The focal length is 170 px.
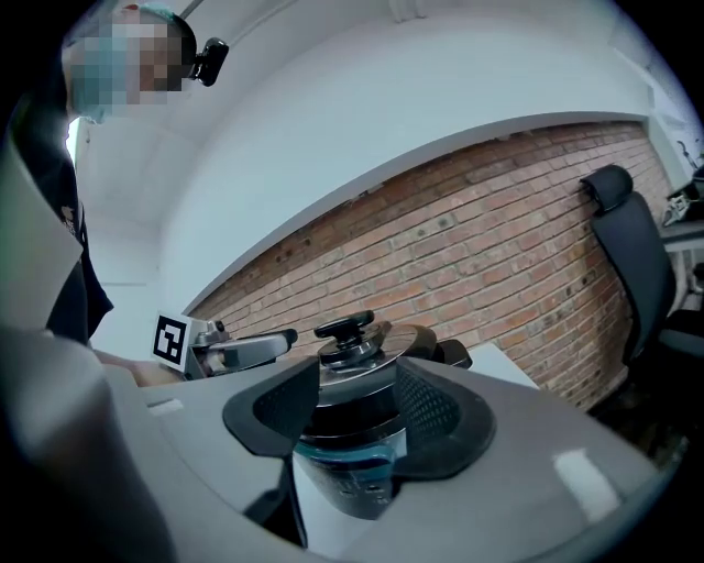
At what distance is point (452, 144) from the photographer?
1.411 feet

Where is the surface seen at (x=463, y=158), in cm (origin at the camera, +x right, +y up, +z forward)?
(42.3, 46.3, 48.9)

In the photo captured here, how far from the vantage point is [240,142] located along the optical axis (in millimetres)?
802

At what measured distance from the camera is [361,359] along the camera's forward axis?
203 mm

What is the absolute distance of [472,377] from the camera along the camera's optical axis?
0.06 m

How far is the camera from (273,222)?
631 mm

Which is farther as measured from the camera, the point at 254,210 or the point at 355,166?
the point at 254,210

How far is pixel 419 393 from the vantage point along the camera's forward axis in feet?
0.24

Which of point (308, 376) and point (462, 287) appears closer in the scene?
point (308, 376)

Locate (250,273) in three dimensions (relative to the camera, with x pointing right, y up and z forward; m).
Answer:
(-0.605, 0.032, 0.880)

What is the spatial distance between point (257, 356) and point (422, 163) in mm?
763

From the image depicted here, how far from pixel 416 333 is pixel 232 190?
1.13 m

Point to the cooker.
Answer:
(343, 440)

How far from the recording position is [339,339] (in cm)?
23.3

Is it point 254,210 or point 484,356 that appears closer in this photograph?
point 484,356

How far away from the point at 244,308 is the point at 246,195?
649 millimetres

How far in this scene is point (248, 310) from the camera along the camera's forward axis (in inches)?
34.98

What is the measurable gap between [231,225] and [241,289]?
38.8 cm
